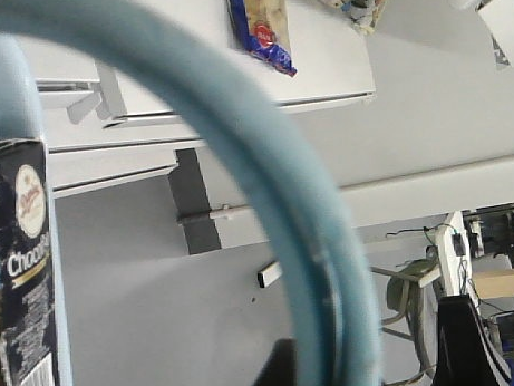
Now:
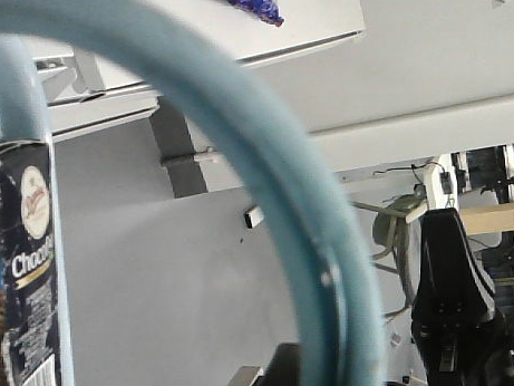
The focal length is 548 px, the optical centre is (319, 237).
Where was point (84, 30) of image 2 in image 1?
moved
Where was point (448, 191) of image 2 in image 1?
[461, 253]
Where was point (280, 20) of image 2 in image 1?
[293, 70]
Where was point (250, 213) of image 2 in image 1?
[263, 272]
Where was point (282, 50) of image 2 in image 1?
[295, 101]
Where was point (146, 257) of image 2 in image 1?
[158, 311]
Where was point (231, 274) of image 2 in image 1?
[241, 334]
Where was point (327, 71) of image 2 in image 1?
[339, 132]
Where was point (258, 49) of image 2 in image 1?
[271, 97]
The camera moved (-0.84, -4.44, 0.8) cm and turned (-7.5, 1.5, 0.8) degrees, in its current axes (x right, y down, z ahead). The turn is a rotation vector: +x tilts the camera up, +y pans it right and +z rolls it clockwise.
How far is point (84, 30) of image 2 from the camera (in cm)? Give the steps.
In image 1: it moved, so can't triangulate
Depth by eye ~ 7.4 cm
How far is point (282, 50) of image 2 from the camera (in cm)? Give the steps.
In image 1: (295, 101)
Lens distortion: small
Without the rotation = (295, 101) rotated by (7.5, -1.5, -0.8) degrees = (277, 22)
Disparity in y = 22 - 50 = -28 px
Pixels from centre = 22 - 237 = -215 px
Depth = (focal length * move down - pixels from centre * move ahead) / disparity = (548 * (-4.44) - (-215) * 0.8) / (-28) = (-2433.12 - (-172)) / (-28) = -2261.12 / (-28) = 80.8 cm
